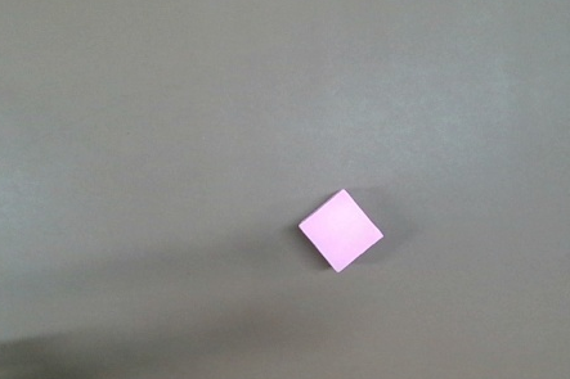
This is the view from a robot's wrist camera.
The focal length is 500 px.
> Ignore everything else; how wide is the pink matte cube at <342, 233>? [mm] Just the number.
58
